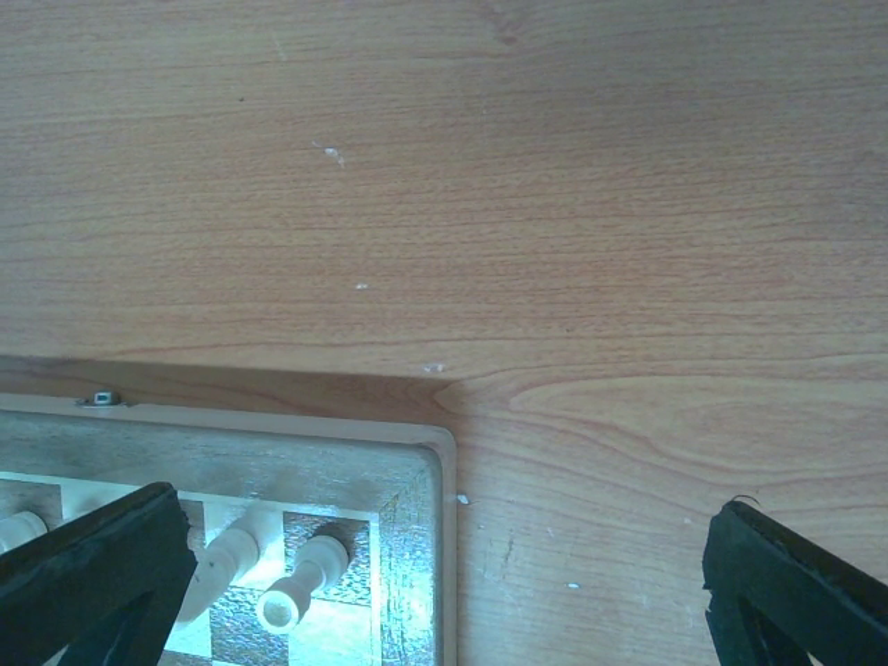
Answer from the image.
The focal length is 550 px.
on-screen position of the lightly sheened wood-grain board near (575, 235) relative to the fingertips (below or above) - Above.
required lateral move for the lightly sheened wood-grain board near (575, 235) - Right.
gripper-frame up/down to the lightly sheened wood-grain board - Up by 1.0 inches.
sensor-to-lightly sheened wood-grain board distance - 6.8 inches.
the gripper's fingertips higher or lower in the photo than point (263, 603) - Higher.
